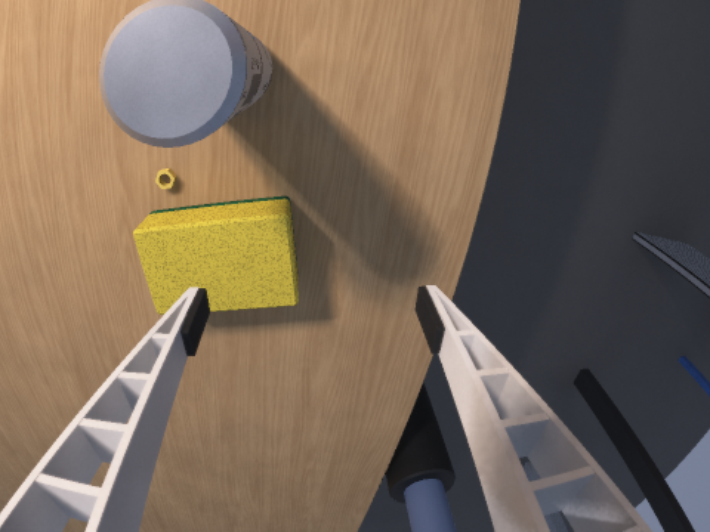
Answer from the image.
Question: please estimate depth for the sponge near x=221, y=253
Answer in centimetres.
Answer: It's about 23.9 centimetres away.

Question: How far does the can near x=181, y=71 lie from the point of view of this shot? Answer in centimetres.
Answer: About 10.4 centimetres from the camera.

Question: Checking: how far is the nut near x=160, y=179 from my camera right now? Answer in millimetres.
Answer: I'd estimate 243 millimetres.

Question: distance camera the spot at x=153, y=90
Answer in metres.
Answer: 0.105 metres, roughly.

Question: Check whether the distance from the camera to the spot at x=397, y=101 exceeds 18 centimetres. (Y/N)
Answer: Y.

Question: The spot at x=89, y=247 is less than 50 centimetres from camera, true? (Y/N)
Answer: Y.

